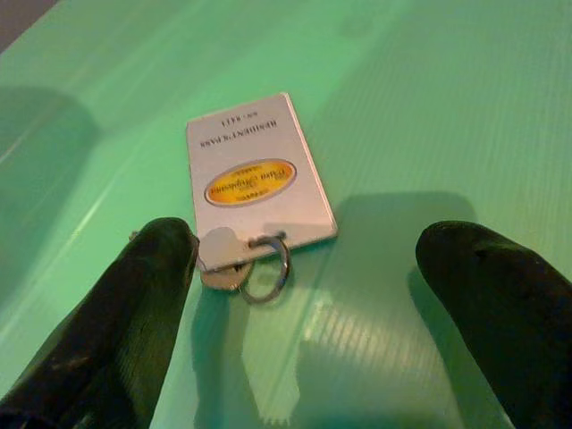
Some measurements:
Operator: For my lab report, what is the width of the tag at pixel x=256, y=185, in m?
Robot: 0.046
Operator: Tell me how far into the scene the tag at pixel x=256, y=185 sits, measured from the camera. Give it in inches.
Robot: 5.2
